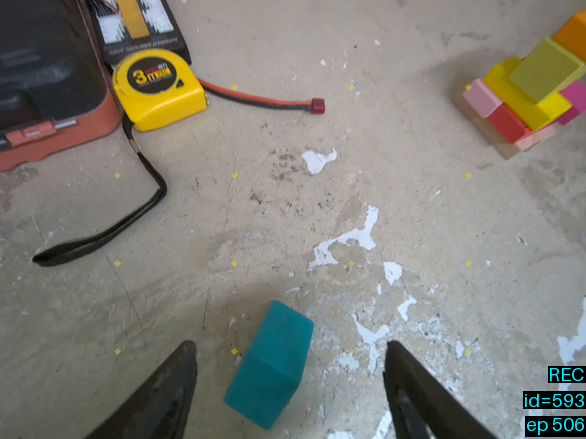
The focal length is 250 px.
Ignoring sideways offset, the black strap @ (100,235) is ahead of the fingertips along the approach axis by 7.8 centimetres.
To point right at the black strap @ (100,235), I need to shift 12.1 centimetres left and 0.6 centimetres up.
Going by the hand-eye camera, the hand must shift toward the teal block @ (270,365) down.
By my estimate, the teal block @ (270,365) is 12.0 centimetres from the camera.
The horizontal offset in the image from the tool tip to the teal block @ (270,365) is 0.9 centimetres left.
